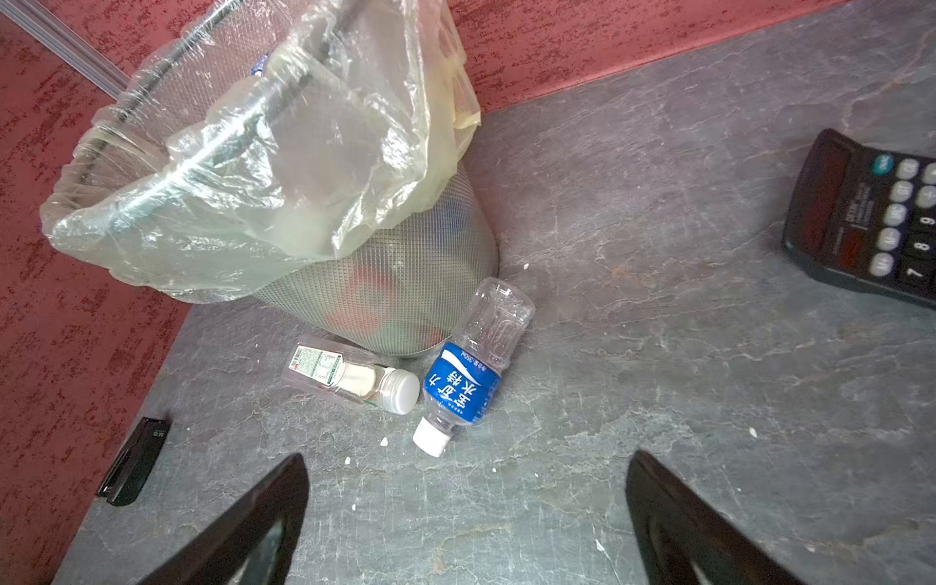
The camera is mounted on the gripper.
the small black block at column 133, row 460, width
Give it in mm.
Looks like 53 millimetres.

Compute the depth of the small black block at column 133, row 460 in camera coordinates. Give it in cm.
Depth: 46.4 centimetres.

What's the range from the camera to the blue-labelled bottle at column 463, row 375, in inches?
Estimated at 11.3 inches.

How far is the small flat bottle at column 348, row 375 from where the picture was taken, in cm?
Estimated at 34.4 centimetres.

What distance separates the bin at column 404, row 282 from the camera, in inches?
Maybe 10.9 inches.

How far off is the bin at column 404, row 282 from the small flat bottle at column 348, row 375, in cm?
Around 13.2 centimetres, point to point.

